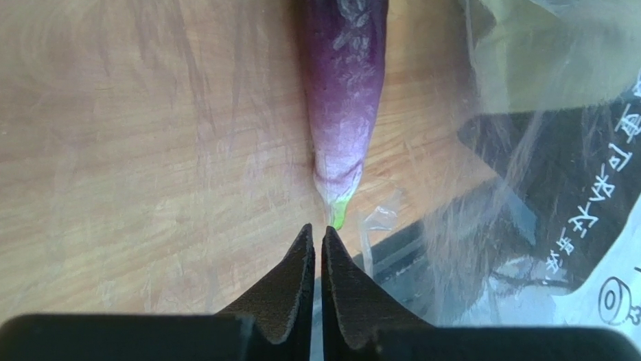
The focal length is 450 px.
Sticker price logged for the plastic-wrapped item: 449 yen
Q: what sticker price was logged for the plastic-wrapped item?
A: 449 yen
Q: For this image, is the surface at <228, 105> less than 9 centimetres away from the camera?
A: no
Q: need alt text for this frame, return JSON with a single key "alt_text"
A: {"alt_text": "Dark gripper fingers pointing at a purple eggplant on a wood-grain surface, with clear printed plastic packaging on the right"}
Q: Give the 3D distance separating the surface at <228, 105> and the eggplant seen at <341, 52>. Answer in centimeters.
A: approx. 6.1 centimetres
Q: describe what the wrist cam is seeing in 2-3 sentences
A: A long purple vegetable that looks like an eggplant lies on a light wood-grain surface, running off the top of the frame. Clear plastic film or packaging is around it, with a dark printed section carrying white characters on the right. Dark gripper fingers come in from the bottom edge, with their tips near the vegetable's pale green end.
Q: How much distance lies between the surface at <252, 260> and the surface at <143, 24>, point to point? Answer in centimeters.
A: approx. 14.0 centimetres
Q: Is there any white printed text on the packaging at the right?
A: Yes, there are white characters on a dark part of the packaging.
